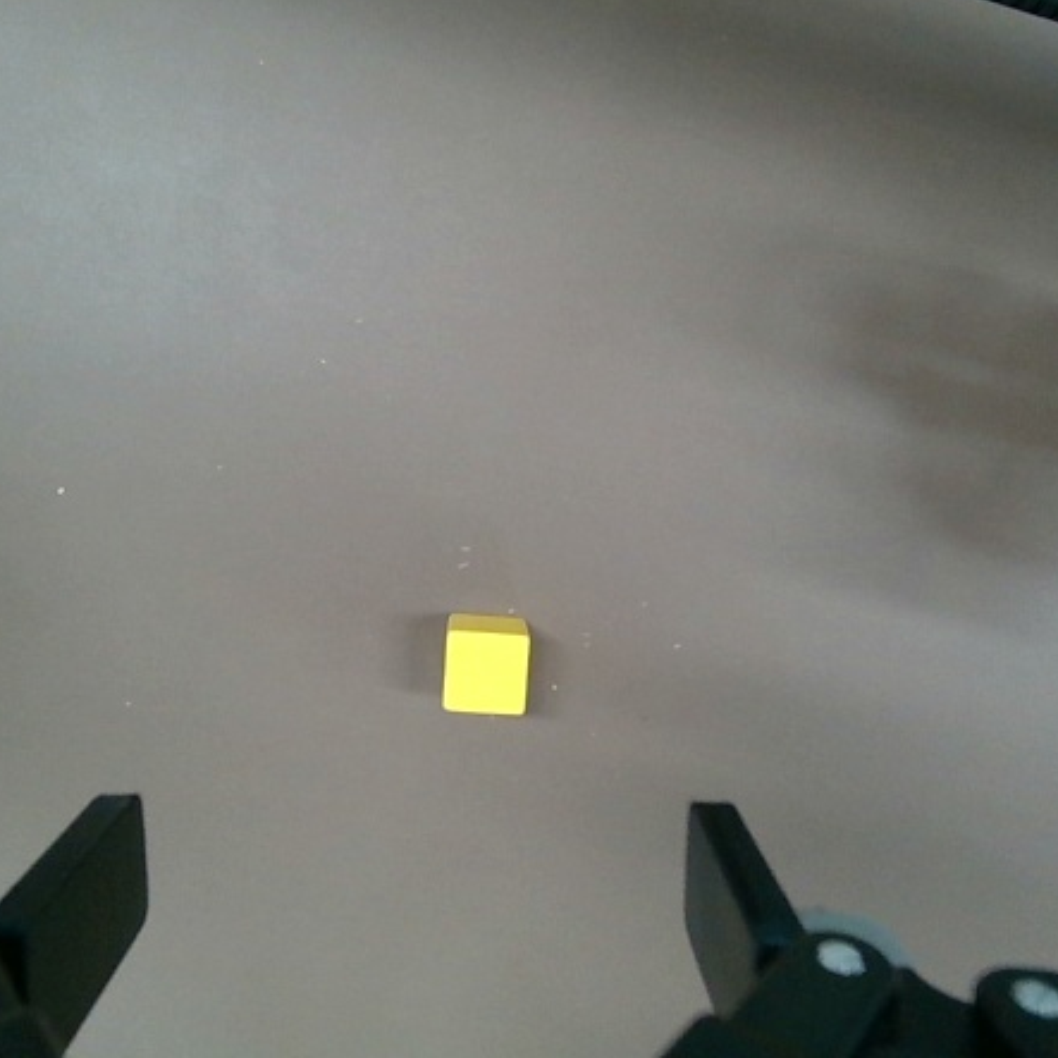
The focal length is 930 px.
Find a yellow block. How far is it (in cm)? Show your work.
Location: (488, 646)
Endpoints: (483, 713), (489, 618)
Apparent span = sqrt((489 - 483)^2 + (713 - 618)^2) = 95 px
True span: about 5.7 cm
Distance = focal length * true span / apparent span = 930 * 5.7 / 95 = 55.8 cm
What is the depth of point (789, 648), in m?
0.600
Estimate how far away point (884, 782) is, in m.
0.607
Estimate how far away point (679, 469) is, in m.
0.591
